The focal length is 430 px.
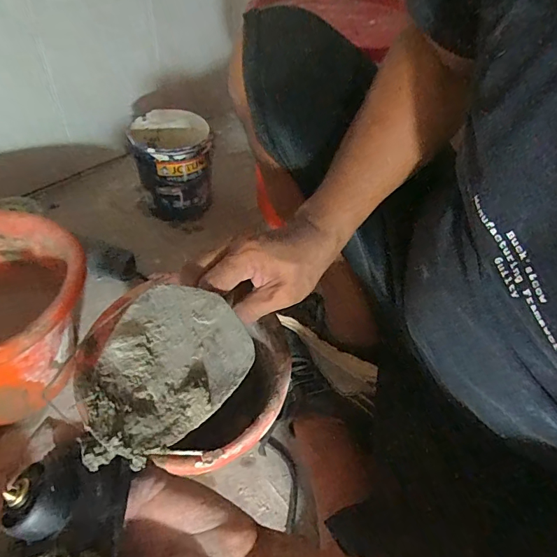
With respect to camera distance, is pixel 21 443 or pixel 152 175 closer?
pixel 21 443

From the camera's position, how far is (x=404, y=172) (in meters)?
0.423

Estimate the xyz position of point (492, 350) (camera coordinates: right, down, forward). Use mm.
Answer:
(151, 51, 304)

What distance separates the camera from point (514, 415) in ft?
1.004

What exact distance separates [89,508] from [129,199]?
0.814 m

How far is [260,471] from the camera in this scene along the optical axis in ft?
1.870

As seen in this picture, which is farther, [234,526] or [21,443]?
[21,443]

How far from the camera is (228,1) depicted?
1125mm

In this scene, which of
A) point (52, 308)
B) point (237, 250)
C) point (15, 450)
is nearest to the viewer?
point (237, 250)

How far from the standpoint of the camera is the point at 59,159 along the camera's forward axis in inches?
35.58

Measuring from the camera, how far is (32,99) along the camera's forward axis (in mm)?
923

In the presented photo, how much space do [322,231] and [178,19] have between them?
0.914 meters

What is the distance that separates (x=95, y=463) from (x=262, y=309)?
0.598 feet

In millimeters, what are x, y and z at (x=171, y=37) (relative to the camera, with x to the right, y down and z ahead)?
(-267, -599, 1070)

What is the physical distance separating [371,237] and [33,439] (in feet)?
1.702

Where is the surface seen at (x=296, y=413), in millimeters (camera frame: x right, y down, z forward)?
(22, 170, 542)

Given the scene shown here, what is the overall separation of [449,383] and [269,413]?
0.192 m

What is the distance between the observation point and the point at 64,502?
25.7 cm

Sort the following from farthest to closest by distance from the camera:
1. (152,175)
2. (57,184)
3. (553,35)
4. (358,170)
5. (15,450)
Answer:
(57,184) → (152,175) → (15,450) → (358,170) → (553,35)

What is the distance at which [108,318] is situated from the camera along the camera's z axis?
521mm

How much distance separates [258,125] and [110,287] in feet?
1.389

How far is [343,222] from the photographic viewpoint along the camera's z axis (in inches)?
16.25
